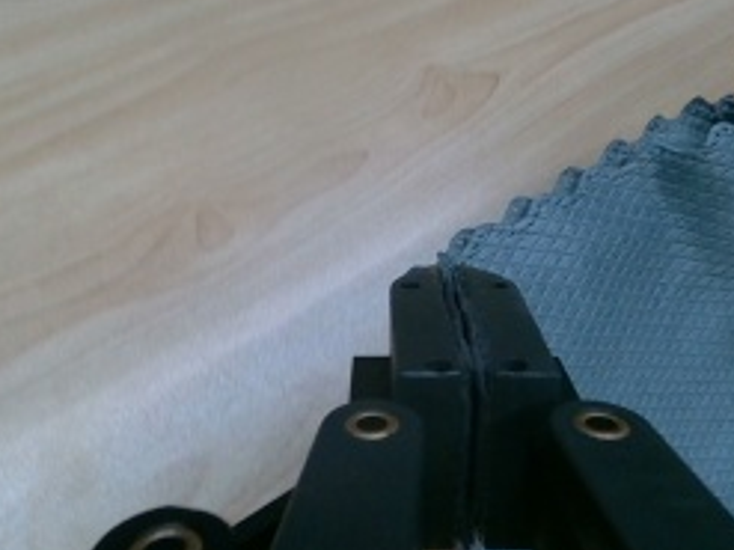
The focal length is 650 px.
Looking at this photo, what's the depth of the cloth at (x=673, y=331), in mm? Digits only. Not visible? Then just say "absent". 170
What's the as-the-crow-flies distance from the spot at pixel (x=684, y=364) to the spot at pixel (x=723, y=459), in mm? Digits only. 28
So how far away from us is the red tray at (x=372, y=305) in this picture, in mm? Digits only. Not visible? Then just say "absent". absent
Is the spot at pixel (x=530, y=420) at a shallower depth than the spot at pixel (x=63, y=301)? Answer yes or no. Yes
